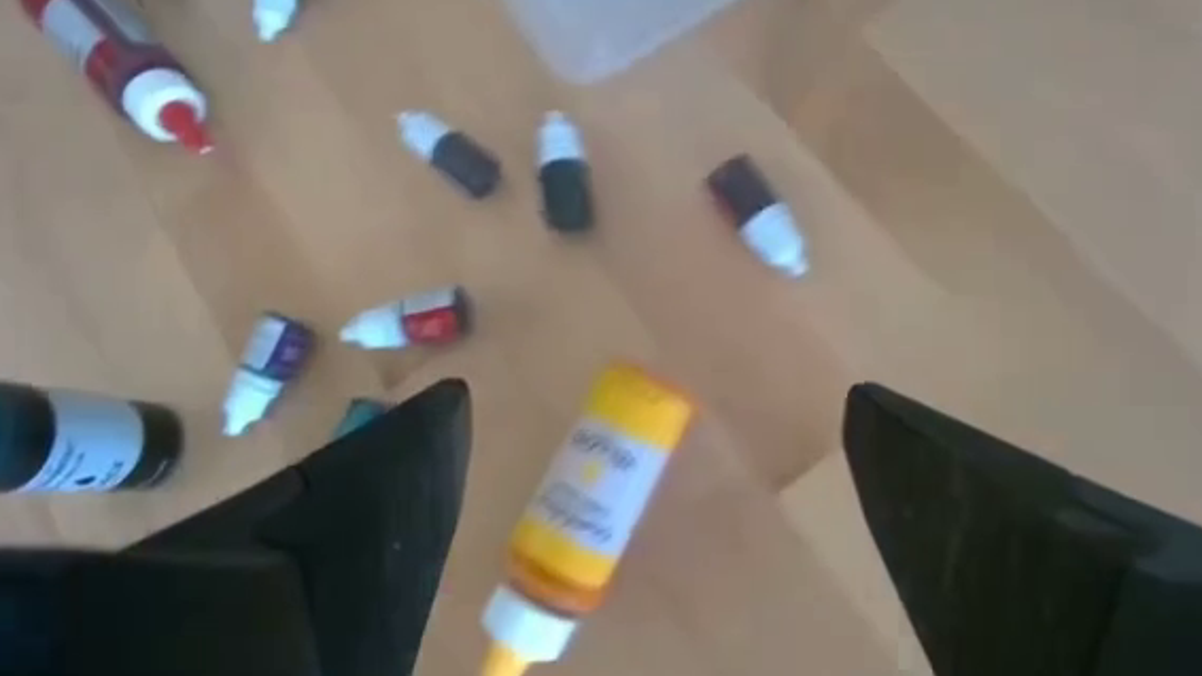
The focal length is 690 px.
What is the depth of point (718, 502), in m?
0.241
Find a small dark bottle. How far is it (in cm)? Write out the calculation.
Position in the image: (9, 438)
Opposite edges: (47, 390), (47, 492)
Size in pixels = 492 - 390 = 102 px
Actual size ≈ 3.3 cm
Depth = focal length · actual size / size in pixels = 690 · 3.3 / 102 = 22.3 cm
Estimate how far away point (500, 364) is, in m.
0.265
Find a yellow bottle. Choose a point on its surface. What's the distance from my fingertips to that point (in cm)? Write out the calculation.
Where the fingertips would meet: at (658, 422), depth ≈ 10.9 cm
Yellow bottle: at (589, 502), depth ≈ 21.4 cm
Ahead = object depth - fingertip depth = 21.4 - 10.9 = 10.5 cm
Right of the fingertips ≈ -1.1 cm
Down from the fingertips ≈ 4.3 cm
Straight-line distance = √(ahead² + right² + down²) = √(10.5² + (-1.1)² + 4.3²) = 11.4 cm
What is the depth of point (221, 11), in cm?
32.8
